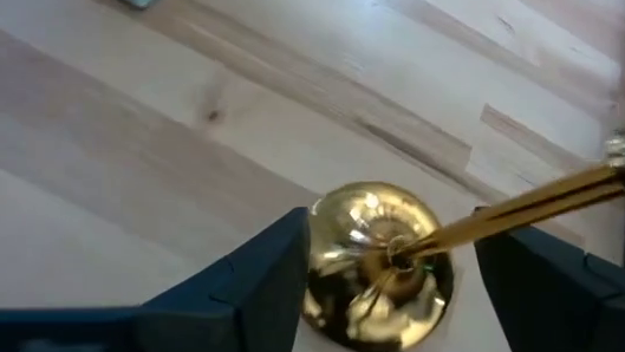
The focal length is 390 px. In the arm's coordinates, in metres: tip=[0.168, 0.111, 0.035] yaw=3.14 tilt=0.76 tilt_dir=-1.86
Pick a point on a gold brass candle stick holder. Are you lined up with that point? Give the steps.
Gold brass candle stick holder: at (372, 271)
Going straight down, the gripper lands at: (365, 249)
Error right in the image ≈ 0.003 m
Error up in the image ≈ -0.008 m
Image right, in the arm's axes = (cos(yaw), sin(yaw)) = (cos(3.14), sin(3.14)) = (-1.000, 0.002)
Image up, in the arm's axes = (-sin(yaw), cos(yaw)) = (-0.002, -1.000)
Move = error right * image right + error up * image up = 0.003 * (-1.000, 0.002) + (-0.008) * (-0.002, -1.000) = (-0.003, 0.008) m
Goal = tip + move = (0.168, 0.111) + (-0.003, 0.008) = (0.165, 0.119) m
Distance to move = sqrt((-0.003)^2 + 0.008^2) = 0.009 m
Lined up (within 0.02 m)? 0.009 < 0.02, so yes
